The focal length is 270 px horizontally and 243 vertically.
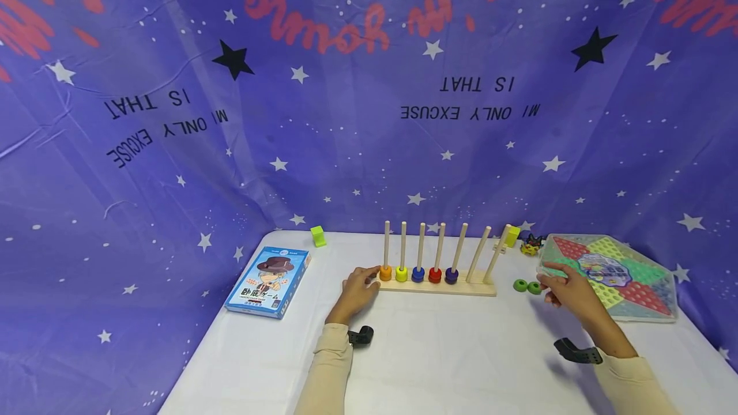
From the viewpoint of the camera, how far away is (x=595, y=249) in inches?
27.70

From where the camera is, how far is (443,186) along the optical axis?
65.1cm

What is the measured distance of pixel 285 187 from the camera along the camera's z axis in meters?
0.697

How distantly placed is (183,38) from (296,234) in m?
0.532

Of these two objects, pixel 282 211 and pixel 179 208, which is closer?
pixel 179 208

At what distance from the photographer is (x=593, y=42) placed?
452 millimetres

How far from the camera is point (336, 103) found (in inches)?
20.57

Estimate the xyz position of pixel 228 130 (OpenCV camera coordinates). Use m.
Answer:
(-0.301, -0.183, 0.575)

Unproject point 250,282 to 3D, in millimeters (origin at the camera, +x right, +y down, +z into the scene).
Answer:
(-282, 196, 637)

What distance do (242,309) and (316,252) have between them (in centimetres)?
23.7

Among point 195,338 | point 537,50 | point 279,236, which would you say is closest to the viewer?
point 537,50

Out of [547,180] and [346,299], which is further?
[547,180]

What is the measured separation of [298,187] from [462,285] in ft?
1.578

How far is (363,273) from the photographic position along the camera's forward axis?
0.628m

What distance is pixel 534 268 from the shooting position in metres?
0.674

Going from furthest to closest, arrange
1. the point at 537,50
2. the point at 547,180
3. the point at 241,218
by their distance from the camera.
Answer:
the point at 241,218
the point at 547,180
the point at 537,50

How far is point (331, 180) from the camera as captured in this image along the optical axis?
0.666 m

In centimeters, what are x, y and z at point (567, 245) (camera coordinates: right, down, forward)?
(52.3, 11.1, 71.7)

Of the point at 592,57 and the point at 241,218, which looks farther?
the point at 241,218

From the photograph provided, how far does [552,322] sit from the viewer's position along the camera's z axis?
1.823 feet

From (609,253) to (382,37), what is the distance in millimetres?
776

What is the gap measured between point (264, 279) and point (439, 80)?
1.977 ft

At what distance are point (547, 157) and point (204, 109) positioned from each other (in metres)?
0.721
